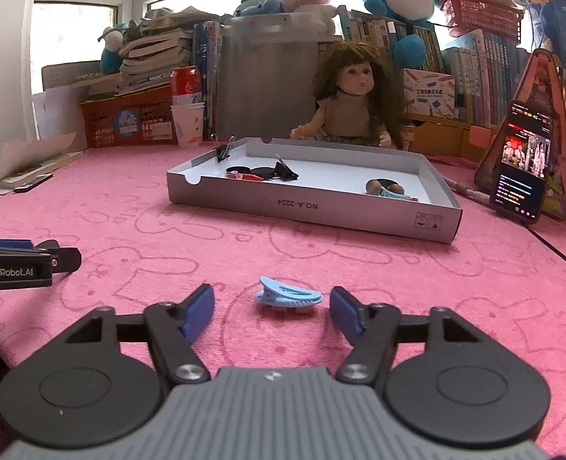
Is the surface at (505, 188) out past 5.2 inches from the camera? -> Yes.
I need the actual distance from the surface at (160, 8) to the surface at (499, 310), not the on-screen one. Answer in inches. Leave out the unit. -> 39.2
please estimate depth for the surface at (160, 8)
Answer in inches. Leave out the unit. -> 23.7
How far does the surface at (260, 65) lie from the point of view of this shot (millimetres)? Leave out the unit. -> 562
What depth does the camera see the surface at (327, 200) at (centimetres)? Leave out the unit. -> 25.1
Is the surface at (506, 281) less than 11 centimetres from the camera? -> No.
